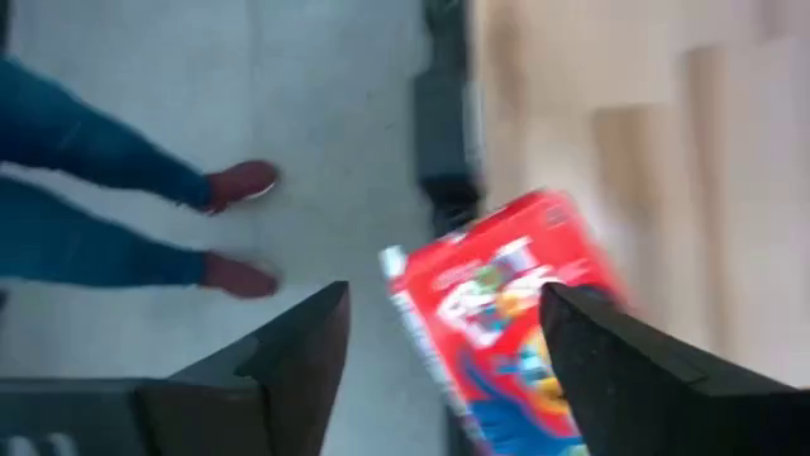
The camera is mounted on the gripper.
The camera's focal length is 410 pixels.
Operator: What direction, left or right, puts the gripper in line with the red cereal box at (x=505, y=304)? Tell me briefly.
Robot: Should be right.
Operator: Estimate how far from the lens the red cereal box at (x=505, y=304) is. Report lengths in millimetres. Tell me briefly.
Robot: About 137mm from the camera.
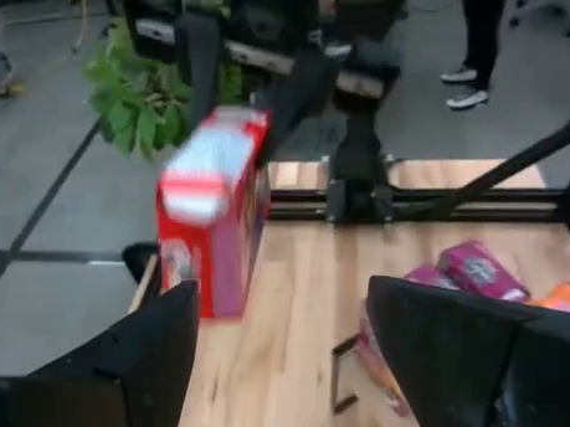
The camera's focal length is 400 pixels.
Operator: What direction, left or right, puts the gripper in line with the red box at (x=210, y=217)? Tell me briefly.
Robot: Should be left.
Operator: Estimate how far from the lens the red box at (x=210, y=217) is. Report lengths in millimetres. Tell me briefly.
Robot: About 165mm from the camera.
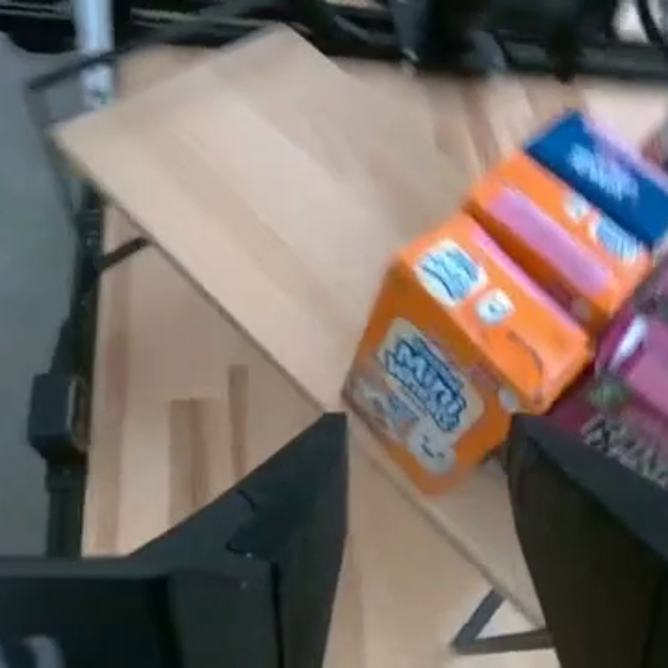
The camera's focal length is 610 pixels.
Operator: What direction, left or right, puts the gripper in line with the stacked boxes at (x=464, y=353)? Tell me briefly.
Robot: Should be right.
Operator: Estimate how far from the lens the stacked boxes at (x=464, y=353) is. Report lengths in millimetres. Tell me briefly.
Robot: About 216mm from the camera.
